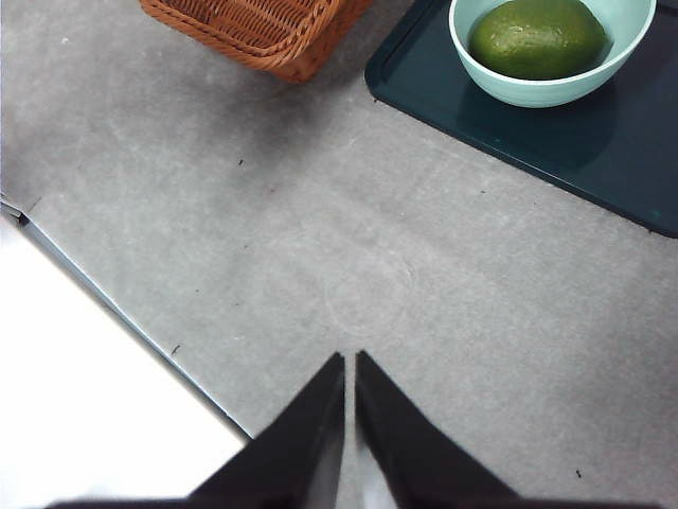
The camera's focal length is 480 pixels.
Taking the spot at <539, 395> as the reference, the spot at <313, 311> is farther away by 55 mm.
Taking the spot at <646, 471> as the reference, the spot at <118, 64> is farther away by 233 mm.
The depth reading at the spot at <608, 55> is 314 mm.
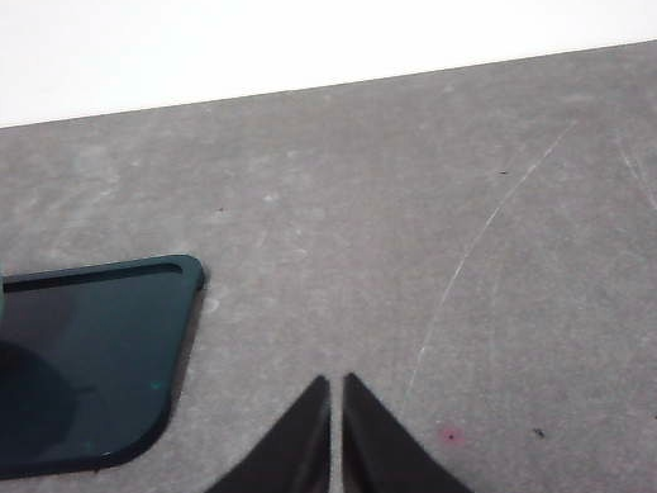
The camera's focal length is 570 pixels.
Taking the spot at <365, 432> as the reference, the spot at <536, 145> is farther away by 395 mm.
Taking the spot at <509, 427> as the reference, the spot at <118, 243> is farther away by 182 mm.
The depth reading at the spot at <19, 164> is 600 mm.
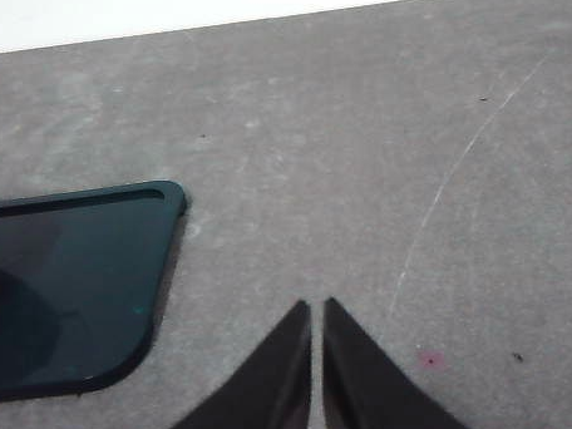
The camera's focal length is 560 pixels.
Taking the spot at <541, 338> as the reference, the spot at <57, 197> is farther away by 147 mm.
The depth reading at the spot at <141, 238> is 352 mm.
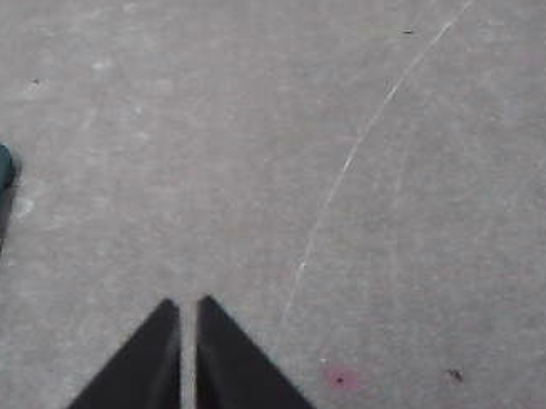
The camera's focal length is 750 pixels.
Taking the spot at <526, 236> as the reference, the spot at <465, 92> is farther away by 87 mm.
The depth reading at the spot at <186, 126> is 390 mm.
